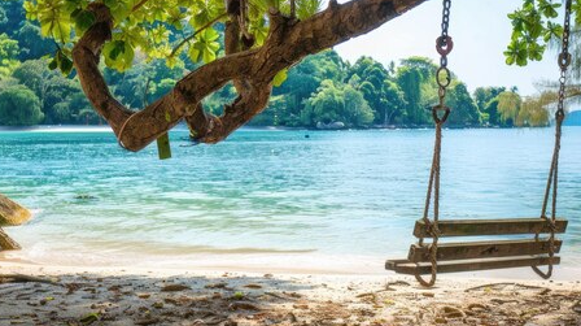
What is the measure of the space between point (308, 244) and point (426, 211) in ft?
30.5

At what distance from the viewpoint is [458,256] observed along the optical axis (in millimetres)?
4066

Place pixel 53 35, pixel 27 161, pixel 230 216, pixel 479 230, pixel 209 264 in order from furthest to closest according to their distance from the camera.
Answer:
1. pixel 27 161
2. pixel 230 216
3. pixel 209 264
4. pixel 53 35
5. pixel 479 230

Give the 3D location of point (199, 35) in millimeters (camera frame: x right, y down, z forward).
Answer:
(-819, -1138, 5479)

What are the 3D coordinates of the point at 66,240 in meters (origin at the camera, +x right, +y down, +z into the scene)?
(-4.63, 1.61, 12.72)

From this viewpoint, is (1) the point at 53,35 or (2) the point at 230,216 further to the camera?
(2) the point at 230,216

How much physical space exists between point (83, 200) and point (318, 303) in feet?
54.3

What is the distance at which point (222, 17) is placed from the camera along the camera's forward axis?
5.80 metres

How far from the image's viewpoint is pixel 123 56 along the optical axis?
4935mm

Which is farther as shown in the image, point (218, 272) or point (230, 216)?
point (230, 216)

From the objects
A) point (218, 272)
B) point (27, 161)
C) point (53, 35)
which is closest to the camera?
point (53, 35)

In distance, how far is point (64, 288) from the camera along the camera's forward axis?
18.6 feet

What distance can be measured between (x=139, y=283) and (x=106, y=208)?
12876 mm

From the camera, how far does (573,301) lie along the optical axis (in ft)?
17.3

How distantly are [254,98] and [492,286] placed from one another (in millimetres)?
3122

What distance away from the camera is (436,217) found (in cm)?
379

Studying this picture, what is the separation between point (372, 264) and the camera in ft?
33.5

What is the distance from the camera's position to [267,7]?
3.98m

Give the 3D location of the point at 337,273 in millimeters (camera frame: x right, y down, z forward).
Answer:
(685, 1597, 9004)

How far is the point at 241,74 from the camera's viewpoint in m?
4.25

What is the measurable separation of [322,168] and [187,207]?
1732cm

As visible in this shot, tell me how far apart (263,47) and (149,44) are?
281 centimetres

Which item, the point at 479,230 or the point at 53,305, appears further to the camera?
the point at 53,305
